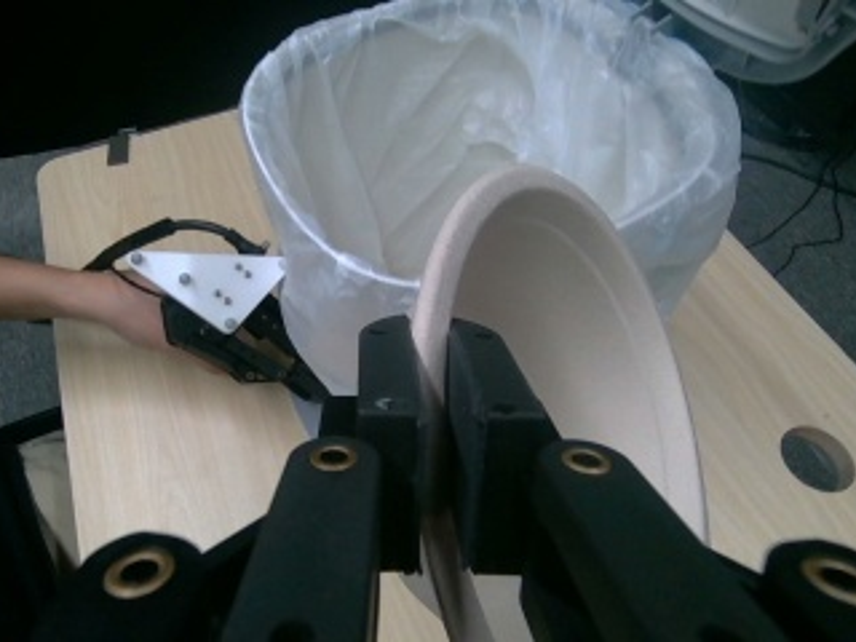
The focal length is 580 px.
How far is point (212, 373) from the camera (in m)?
0.47
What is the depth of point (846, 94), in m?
1.35
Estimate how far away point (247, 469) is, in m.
0.43
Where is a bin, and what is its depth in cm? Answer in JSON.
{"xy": [496, 121], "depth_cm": 37.1}
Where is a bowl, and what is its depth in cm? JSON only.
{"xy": [587, 333], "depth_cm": 20.1}
